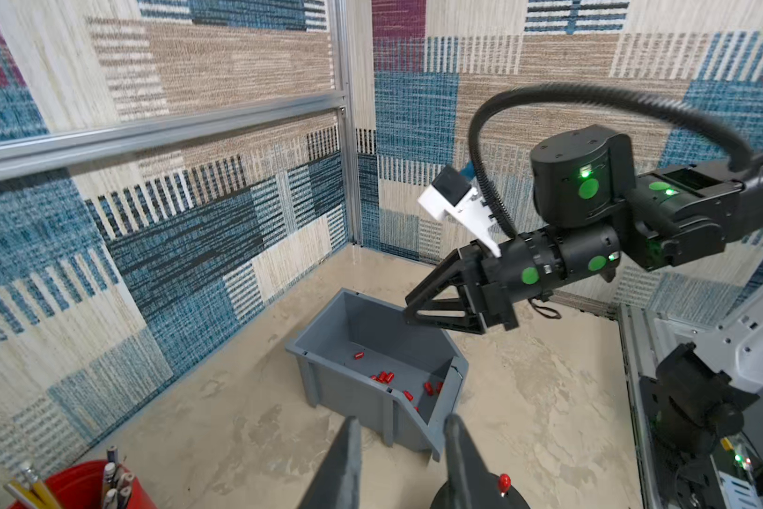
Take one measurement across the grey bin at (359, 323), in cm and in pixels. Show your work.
True size ≈ 25.4 cm
Edges: (304, 329), (454, 407)
Apparent size = √((454 − 304)² + (407 − 329)²) = 169 px
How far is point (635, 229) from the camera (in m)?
0.267
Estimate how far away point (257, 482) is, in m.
0.423
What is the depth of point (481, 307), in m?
0.294
